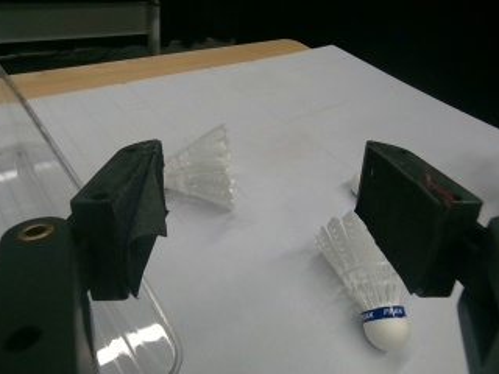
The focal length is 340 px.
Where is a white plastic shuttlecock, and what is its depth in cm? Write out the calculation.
Location: (348, 248)
Endpoints: (335, 219), (403, 345)
Size in the image = sqrt((403 - 335)^2 + (345 - 219)^2) = 143 px
Physical size ≈ 8.1 cm
Distance = focal length * physical size / size in the image = 340 * 8.1 / 143 = 19.3 cm
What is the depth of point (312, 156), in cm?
35.0
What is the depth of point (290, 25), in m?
1.069
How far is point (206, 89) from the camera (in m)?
0.421
